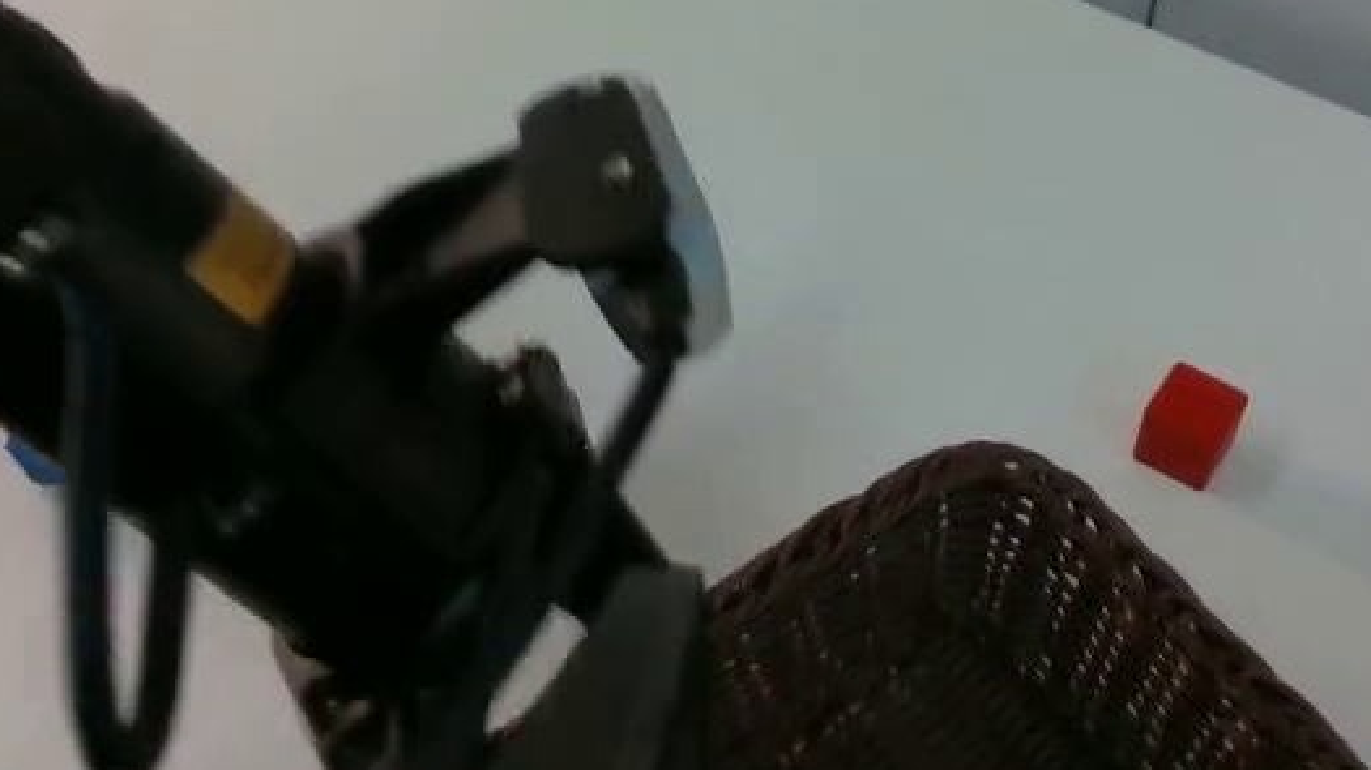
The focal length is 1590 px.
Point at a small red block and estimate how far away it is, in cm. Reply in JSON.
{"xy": [1189, 421], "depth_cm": 57.1}
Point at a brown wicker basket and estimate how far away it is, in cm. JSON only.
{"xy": [964, 643], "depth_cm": 53.8}
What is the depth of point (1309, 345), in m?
0.629
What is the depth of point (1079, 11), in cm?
76.0
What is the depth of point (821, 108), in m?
0.720
